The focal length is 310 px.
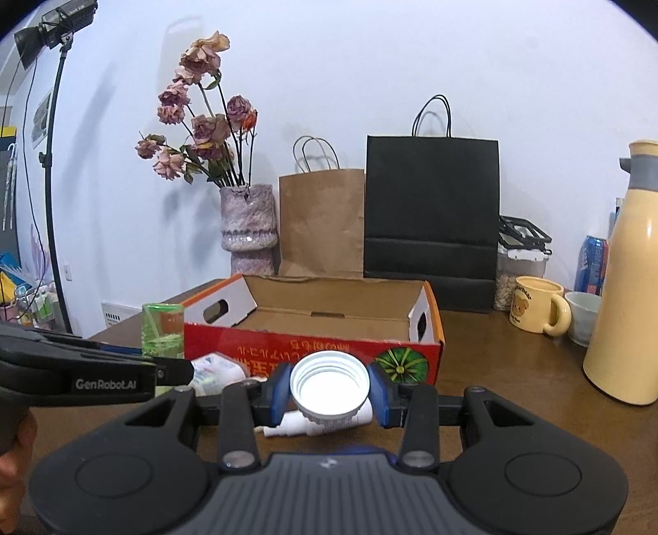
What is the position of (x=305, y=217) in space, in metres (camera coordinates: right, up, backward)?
(-0.055, 0.178, -0.659)

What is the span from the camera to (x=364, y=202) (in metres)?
0.561

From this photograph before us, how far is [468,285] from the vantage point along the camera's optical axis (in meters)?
0.535

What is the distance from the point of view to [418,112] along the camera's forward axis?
56.4 cm

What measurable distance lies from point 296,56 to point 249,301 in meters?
0.622

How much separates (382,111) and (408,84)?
0.301 feet

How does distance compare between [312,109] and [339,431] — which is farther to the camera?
[312,109]

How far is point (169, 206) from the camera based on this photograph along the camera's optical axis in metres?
0.847

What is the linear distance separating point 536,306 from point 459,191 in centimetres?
24.5

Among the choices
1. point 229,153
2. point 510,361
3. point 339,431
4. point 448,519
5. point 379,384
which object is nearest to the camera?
point 448,519

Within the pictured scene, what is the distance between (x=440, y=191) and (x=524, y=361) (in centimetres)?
32.9

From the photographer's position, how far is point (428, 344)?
0.892ft

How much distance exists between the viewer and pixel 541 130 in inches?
19.00

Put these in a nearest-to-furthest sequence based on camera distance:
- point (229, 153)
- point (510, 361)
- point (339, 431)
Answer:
point (339, 431) < point (510, 361) < point (229, 153)

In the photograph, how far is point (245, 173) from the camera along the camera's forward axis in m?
0.728

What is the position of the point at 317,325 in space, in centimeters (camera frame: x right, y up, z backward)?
(-2.1, -4.6, -49.8)

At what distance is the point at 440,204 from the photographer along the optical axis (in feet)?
1.691

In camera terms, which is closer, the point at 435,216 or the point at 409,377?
the point at 409,377

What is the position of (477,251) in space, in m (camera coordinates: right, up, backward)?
(0.270, 0.086, -0.513)

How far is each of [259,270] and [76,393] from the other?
2.055ft

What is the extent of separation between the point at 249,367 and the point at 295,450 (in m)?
0.122

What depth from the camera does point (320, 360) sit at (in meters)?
0.146

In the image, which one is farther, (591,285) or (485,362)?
(591,285)
